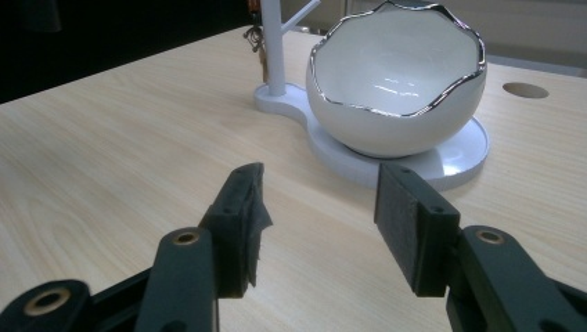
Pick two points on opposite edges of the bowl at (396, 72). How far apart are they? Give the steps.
Real span ≈ 12.1 cm
Edges: (306, 79), (485, 79)
Apparent span = 485 - 306 = 179 px
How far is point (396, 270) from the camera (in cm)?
18.4
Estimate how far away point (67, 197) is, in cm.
24.5
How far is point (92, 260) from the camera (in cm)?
19.7
